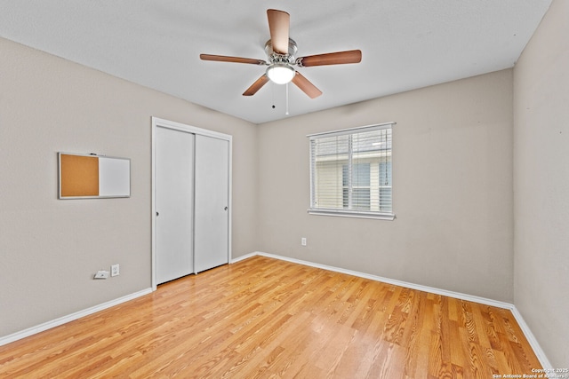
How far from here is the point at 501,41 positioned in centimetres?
196

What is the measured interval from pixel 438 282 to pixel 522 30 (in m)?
2.53

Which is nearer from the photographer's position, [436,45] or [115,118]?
[436,45]

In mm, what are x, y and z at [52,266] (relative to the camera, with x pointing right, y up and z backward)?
(-2125, -710, -2146)

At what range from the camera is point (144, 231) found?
2.83 metres

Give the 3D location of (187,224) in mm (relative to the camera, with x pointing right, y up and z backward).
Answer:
(-1405, -500, -3377)

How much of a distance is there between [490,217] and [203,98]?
3.72 meters

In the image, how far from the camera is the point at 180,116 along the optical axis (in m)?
3.21

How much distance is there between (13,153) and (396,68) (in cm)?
359

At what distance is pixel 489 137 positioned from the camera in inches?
97.8

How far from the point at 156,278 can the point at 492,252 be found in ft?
12.7

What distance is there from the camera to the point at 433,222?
280 cm

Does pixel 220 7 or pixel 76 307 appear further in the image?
pixel 76 307

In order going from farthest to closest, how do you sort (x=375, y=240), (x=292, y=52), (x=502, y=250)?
1. (x=375, y=240)
2. (x=502, y=250)
3. (x=292, y=52)

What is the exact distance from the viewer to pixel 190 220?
3.43 metres

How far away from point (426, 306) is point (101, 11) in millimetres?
3829

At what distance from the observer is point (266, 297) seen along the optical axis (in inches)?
106

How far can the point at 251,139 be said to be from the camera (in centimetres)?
438

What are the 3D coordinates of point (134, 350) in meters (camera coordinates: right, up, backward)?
(-1.17, -1.25, -1.82)

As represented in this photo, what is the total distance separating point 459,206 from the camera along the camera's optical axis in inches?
104

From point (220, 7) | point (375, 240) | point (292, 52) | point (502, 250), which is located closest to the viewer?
point (220, 7)

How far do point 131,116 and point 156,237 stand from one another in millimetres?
1487

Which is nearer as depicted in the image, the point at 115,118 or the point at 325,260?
the point at 115,118
